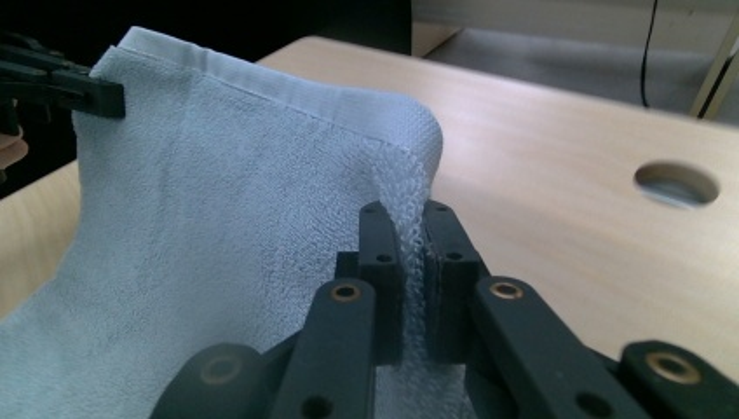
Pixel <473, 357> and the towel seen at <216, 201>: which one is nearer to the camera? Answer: pixel <473, 357>
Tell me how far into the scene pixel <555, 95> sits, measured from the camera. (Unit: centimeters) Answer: 37.8
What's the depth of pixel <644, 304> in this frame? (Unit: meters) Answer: 0.215
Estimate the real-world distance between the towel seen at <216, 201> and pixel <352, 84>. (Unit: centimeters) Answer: 31.5
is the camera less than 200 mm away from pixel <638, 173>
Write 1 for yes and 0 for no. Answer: 0
